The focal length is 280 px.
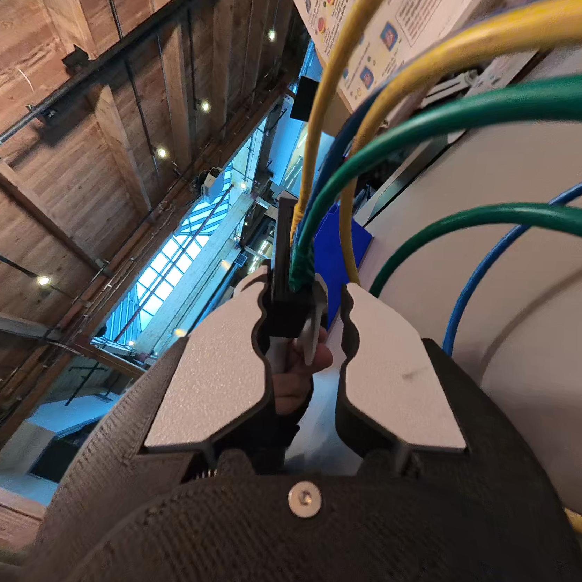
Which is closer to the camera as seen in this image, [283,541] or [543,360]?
[283,541]

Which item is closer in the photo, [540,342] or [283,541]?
[283,541]

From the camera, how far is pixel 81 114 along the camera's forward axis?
10.913 feet

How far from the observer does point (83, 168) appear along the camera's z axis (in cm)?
376.1

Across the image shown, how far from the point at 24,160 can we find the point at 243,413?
13.623 ft

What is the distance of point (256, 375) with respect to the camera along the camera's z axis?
79 mm

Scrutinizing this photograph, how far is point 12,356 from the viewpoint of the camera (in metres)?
4.273

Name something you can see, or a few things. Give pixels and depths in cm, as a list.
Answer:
- switch (285, 294): 16.0 cm
- green plug (302, 268): 14.6 cm

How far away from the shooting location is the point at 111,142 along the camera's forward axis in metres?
3.818

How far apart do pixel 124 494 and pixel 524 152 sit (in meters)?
0.355

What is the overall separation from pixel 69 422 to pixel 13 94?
15.559 ft

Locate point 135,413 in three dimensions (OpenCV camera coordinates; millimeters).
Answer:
(-37, 31, 69)

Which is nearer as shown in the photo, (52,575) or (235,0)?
(52,575)

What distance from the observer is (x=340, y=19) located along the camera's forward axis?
0.453 metres

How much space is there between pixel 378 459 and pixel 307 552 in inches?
0.88

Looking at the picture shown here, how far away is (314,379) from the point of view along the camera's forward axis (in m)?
0.425

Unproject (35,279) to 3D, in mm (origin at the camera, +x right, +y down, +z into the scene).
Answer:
(-3431, -117, 4033)

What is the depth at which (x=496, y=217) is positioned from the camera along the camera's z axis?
0.081 metres
